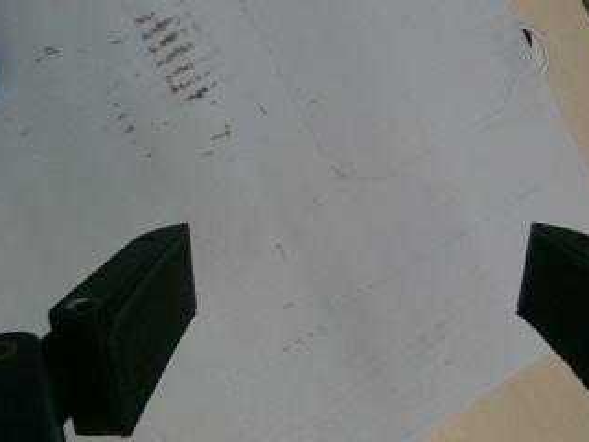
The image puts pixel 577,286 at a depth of 7.5 centimetres.
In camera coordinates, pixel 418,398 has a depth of 30.9 centimetres.
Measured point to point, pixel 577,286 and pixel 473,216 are 25.9 centimetres apart.
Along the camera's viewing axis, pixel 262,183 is 30.0 centimetres out.
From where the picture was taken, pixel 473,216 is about 31.7 centimetres away.
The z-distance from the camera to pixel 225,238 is 29.6 centimetres.
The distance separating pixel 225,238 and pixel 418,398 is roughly 19.6 centimetres.
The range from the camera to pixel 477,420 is 32.0 centimetres.
